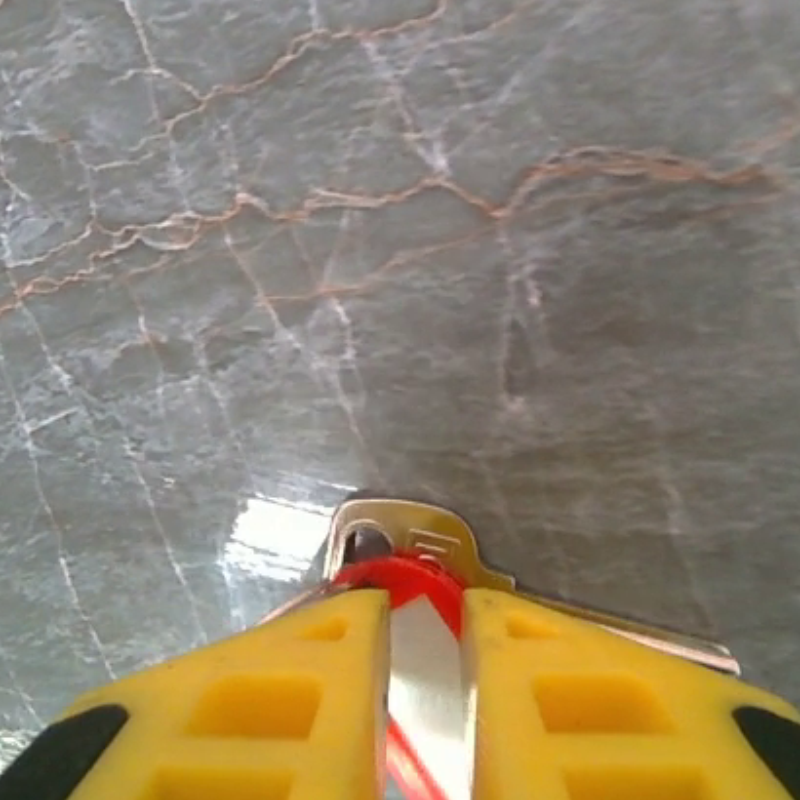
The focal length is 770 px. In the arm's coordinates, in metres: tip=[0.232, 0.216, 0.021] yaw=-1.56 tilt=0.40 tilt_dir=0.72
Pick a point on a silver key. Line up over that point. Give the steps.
Silver key: pixel (402, 535)
Where the gripper would land: (439, 603)
Offset right in the image ≈ -0.005 m
Offset up in the image ≈ 0.009 m
Image right, in the arm's axes = (cos(yaw), sin(yaw)) = (cos(-1.56), sin(-1.56)) = (0.011, -1.000)
Image up, in the arm's axes = (-sin(yaw), cos(yaw)) = (1.000, 0.011)
Move = offset right · image right + offset up · image up = -0.005 · (0.011, -1.000) + 0.009 · (1.000, 0.011) = (0.009, 0.005) m
Goal = tip + move = (0.232, 0.216) + (0.009, 0.005) = (0.241, 0.221) m
Length of the move = √(0.009² + 0.005²) = 0.010 m
Already lined up (within 0.02 m)? 0.010 < 0.02, so yes
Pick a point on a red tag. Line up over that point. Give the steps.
Red tag: pixel (418, 584)
Where the gripper would land: (439, 603)
Offset right in the image ≈ -0.002 m
Offset up in the image ≈ 0.003 m
Image right, in the arm's axes = (cos(yaw), sin(yaw)) = (cos(-1.56), sin(-1.56)) = (0.011, -1.000)
Image up, in the arm's axes = (-sin(yaw), cos(yaw)) = (1.000, 0.011)
Move = offset right · image right + offset up · image up = -0.002 · (0.011, -1.000) + 0.003 · (1.000, 0.011) = (0.003, 0.002) m
Goal = tip + move = (0.232, 0.216) + (0.003, 0.002) = (0.235, 0.218) m
Length of the move = √(0.003² + 0.002²) = 0.004 m
Already lined up (within 0.02 m)? 0.004 < 0.02, so yes
